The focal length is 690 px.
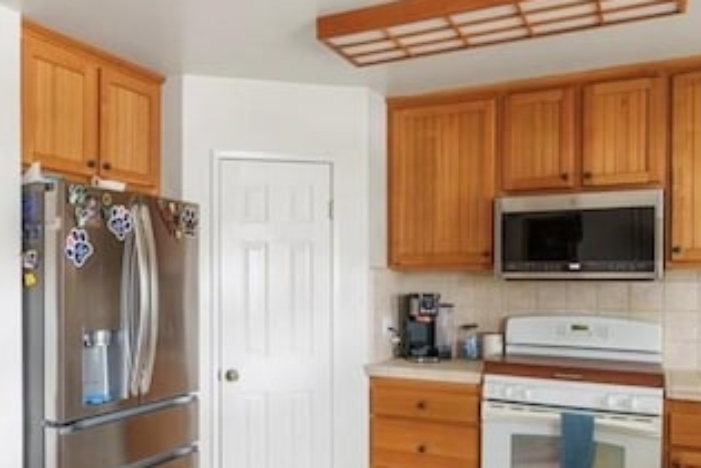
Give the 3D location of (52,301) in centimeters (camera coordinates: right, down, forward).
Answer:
(-110, 25, 241)

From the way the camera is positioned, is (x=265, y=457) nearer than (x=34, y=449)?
No

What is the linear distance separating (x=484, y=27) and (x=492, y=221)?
1.19 meters

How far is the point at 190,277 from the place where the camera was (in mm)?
3187

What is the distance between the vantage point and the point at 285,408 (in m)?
3.45

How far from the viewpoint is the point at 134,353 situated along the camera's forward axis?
2.71 m

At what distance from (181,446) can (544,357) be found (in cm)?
186

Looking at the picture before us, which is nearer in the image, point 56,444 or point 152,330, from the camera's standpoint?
point 56,444

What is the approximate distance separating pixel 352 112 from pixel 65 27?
1.52 metres

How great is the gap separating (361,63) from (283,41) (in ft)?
1.16

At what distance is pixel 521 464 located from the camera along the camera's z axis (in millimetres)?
3255

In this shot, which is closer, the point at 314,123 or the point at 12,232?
the point at 12,232

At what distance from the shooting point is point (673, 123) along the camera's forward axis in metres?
3.39

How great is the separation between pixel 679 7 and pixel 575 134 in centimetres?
103

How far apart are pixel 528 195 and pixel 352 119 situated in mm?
950

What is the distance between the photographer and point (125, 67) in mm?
3094

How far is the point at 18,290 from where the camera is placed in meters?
2.43

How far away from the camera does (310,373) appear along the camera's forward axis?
3.51 meters

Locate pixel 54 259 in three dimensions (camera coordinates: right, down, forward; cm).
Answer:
(-109, 9, 241)

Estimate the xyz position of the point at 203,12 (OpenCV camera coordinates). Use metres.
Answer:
(-0.55, -0.82, 2.56)

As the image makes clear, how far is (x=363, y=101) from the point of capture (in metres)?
3.66

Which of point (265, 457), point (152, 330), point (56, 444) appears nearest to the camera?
point (56, 444)

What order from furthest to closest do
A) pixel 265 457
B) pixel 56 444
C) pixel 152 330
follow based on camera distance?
1. pixel 265 457
2. pixel 152 330
3. pixel 56 444
